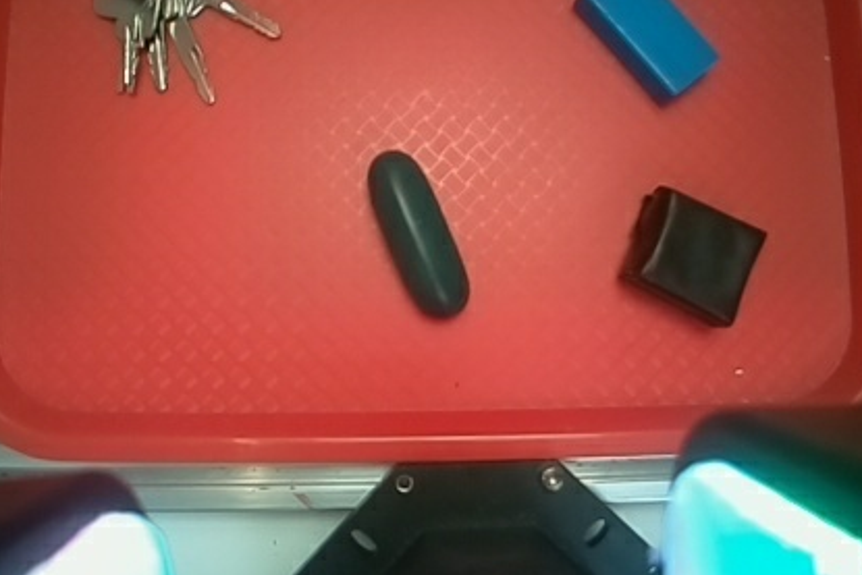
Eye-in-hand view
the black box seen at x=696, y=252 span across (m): 0.05
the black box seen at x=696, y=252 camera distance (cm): 26
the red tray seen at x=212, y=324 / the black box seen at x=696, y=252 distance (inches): 8
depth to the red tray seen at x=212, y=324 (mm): 278
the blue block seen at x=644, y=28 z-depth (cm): 28
